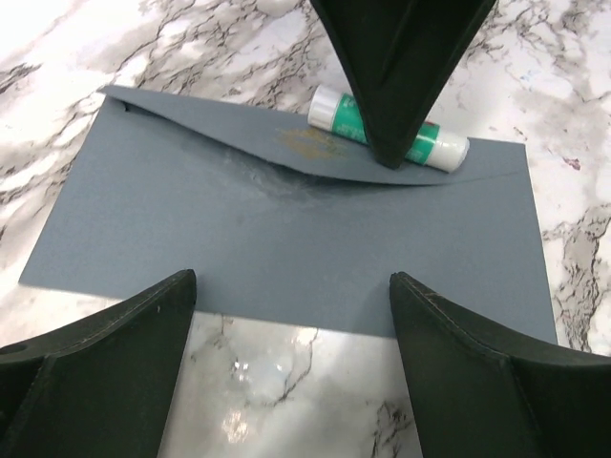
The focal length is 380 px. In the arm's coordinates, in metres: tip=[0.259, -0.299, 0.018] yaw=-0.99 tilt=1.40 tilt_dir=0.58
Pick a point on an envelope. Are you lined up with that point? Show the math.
Envelope: at (293, 228)
Spot straight below the gripper: (292, 286)
Offset right in the picture: about 0.000 m
Offset up in the picture: about 0.027 m
Picture right, in the arm's axes = (cos(yaw), sin(yaw)) = (cos(-0.99), sin(-0.99)) = (0.549, -0.836)
Picture up, in the arm's axes = (-sin(yaw), cos(yaw)) = (0.836, 0.549)
Move = offset right * picture right + offset up * picture up = 0.000 * (0.549, -0.836) + 0.027 * (0.836, 0.549) = (0.023, 0.015) m
Target = tip + move = (0.259, -0.299) + (0.023, 0.015) = (0.282, -0.284) m
Distance to move = sqrt(0.023^2 + 0.015^2) = 0.027 m
Lined up (within 0.02 m)? 0.027 >= 0.02, so no
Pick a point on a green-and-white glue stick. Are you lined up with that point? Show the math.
Green-and-white glue stick: at (437, 148)
Spot straight below the gripper: (292, 286)
Offset right in the picture: about 0.065 m
Offset up in the picture: about 0.060 m
Picture right, in the arm's axes = (cos(yaw), sin(yaw)) = (cos(-0.99), sin(-0.99)) = (0.549, -0.836)
Picture up, in the arm's axes = (-sin(yaw), cos(yaw)) = (0.836, 0.549)
Move = offset right * picture right + offset up * picture up = 0.065 * (0.549, -0.836) + 0.060 * (0.836, 0.549) = (0.086, -0.021) m
Target = tip + move = (0.259, -0.299) + (0.086, -0.021) = (0.345, -0.320) m
Distance to move = sqrt(0.086^2 + (-0.021)^2) = 0.089 m
Lined up (within 0.02 m)? 0.089 >= 0.02, so no
